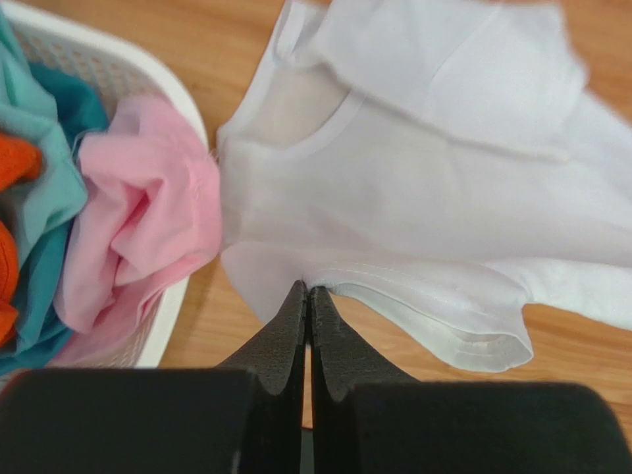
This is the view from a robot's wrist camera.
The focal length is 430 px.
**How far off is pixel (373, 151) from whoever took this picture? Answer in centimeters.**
Approximately 36.4 centimeters.

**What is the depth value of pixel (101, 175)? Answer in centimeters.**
Approximately 21.7 centimeters.

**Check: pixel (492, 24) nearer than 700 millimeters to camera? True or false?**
True.

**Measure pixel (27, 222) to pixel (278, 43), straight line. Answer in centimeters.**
Approximately 23.0 centimeters.

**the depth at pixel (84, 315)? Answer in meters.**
Approximately 0.267 meters.

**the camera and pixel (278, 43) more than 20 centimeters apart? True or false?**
True.

